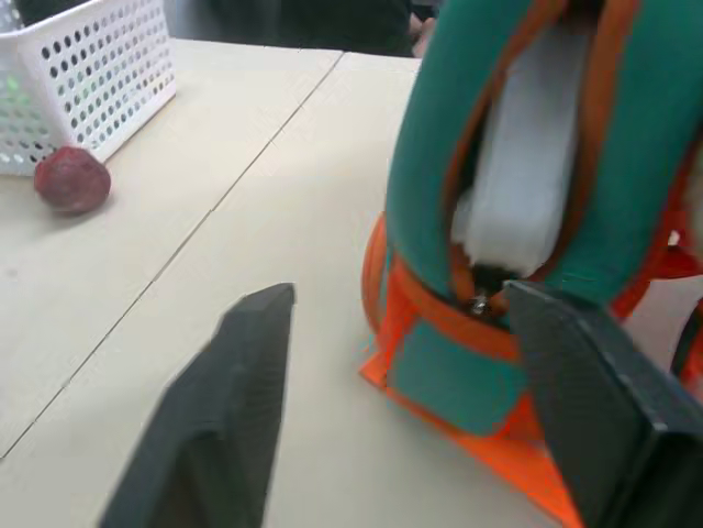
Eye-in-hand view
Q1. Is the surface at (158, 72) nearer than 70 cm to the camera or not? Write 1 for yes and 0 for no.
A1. 1

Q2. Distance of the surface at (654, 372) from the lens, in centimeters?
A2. 6.2 cm

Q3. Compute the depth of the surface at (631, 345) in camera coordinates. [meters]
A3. 0.066 m

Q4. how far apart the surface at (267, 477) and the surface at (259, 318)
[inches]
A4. 1.1 in

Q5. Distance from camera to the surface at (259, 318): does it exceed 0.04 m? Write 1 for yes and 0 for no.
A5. 1

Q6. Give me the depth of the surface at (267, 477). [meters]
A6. 0.075 m

